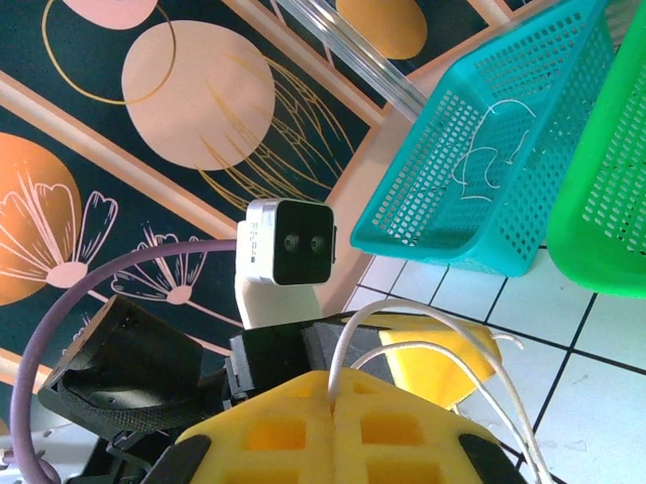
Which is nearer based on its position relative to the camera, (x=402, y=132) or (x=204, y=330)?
(x=204, y=330)

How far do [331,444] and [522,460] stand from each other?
0.34 metres

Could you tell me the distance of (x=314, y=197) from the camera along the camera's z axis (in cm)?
76.2

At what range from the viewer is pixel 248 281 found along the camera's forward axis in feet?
0.66

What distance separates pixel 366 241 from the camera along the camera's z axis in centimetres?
55.3

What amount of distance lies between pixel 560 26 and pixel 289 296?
49.5cm

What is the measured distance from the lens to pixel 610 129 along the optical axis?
1.045 ft

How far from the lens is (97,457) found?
24.6 cm

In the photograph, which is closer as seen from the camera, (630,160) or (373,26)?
(630,160)

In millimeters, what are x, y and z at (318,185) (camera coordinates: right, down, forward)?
(-8, -117, 765)

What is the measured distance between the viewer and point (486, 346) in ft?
0.45

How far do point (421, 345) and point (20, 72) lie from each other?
0.71m

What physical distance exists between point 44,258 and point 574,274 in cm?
68.5

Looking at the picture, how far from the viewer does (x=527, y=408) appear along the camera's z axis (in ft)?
1.14

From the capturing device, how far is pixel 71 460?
0.871 feet

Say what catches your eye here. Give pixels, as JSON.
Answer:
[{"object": "white cable", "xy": [424, 307]}]

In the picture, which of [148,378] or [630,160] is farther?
[630,160]

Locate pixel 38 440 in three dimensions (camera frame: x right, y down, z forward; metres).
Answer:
(-0.205, 0.140, 0.285)
